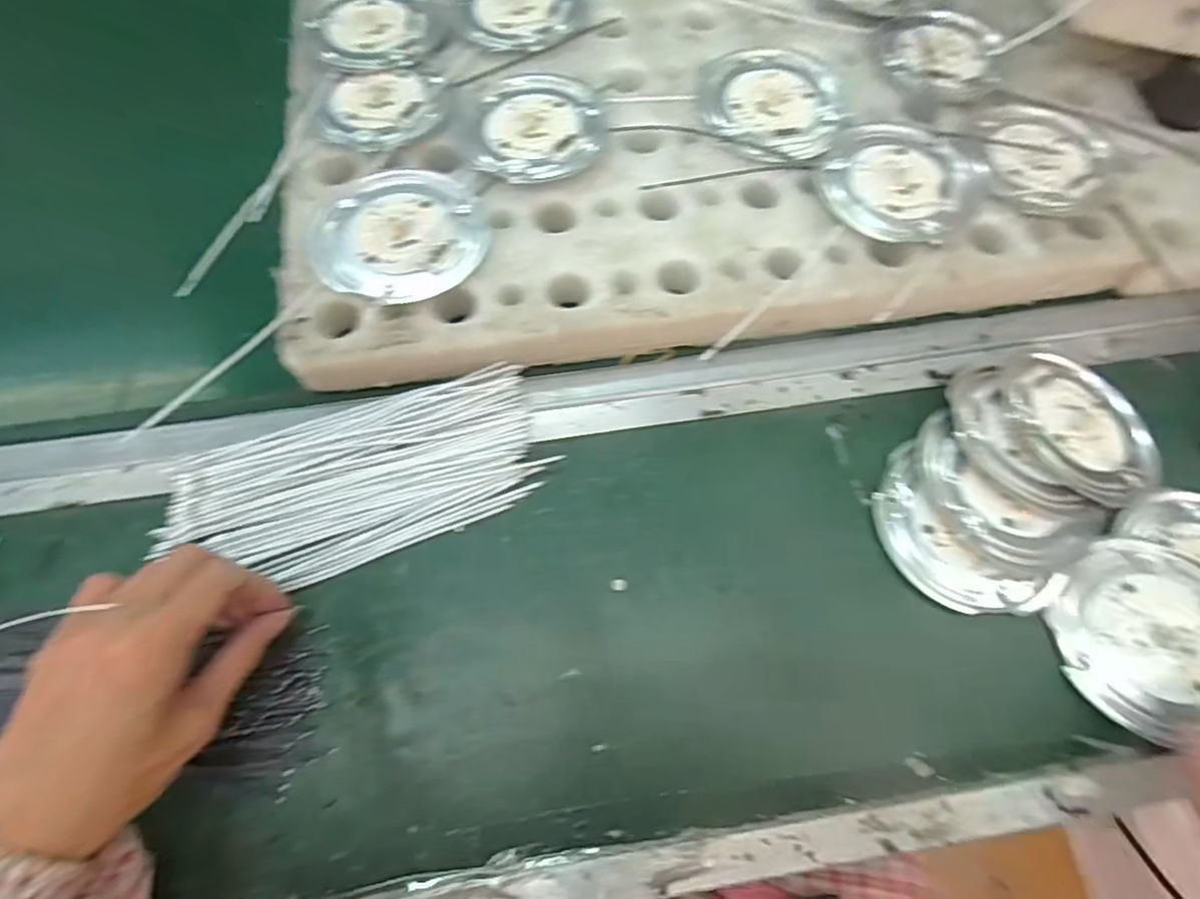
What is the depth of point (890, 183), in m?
0.383
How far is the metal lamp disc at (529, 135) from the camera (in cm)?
39.6
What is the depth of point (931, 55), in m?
0.427
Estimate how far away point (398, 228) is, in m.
0.355
